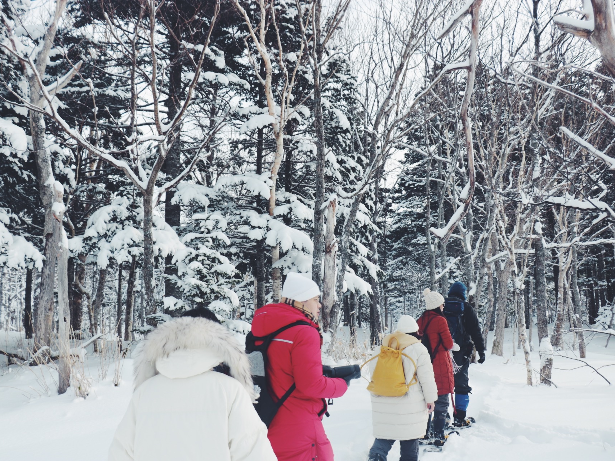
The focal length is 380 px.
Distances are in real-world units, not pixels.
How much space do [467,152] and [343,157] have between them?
11.7 metres

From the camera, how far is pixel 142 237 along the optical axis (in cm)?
1151

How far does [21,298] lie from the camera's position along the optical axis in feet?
121

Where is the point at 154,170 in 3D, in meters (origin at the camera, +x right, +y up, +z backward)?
(-2.54, 0.99, -6.30)

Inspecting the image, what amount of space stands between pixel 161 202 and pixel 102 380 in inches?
287

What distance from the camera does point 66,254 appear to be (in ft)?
18.7

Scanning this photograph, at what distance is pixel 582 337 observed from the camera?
7.98 m

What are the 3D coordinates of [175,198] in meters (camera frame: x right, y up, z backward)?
(-3.84, 0.92, -11.06)

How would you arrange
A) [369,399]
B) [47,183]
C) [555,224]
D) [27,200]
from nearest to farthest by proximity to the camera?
[369,399]
[47,183]
[27,200]
[555,224]

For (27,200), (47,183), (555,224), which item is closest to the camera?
(47,183)

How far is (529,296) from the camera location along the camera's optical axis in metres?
26.3

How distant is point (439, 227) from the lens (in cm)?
1548

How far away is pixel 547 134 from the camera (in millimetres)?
7731

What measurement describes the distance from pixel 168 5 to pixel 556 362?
1597 cm

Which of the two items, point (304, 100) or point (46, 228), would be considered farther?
point (304, 100)

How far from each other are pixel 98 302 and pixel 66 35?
33.1ft

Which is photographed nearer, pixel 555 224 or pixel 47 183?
pixel 47 183

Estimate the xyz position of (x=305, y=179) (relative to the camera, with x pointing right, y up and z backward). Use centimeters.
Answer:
(-8, 187, -1409)

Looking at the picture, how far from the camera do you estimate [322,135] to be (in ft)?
25.8

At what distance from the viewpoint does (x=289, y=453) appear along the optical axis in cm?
223

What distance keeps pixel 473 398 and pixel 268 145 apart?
31.5 ft

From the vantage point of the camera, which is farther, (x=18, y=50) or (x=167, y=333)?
(x=18, y=50)

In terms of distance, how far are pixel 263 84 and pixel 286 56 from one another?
138 cm
